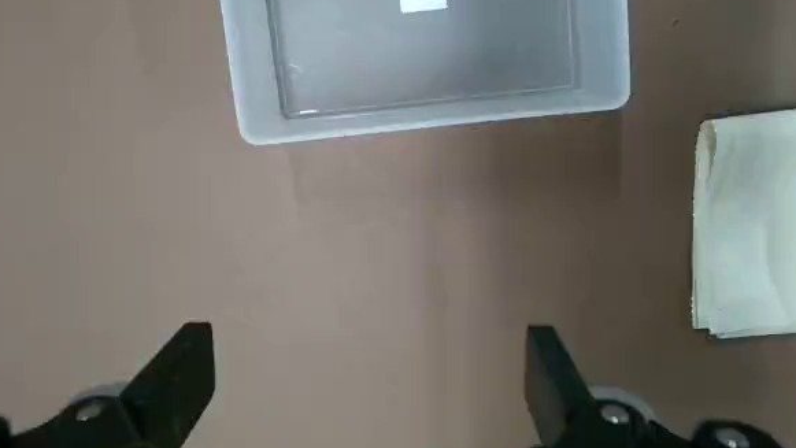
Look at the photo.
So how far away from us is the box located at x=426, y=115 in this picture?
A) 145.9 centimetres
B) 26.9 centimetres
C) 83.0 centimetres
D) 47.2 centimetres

D

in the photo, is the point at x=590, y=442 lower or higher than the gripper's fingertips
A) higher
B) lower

B

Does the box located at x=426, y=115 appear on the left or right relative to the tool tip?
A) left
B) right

B

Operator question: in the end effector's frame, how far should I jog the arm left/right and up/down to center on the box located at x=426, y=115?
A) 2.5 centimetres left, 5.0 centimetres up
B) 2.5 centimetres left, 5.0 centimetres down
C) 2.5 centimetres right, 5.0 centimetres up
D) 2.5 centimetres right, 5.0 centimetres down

C

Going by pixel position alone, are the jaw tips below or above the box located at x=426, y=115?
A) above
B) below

B

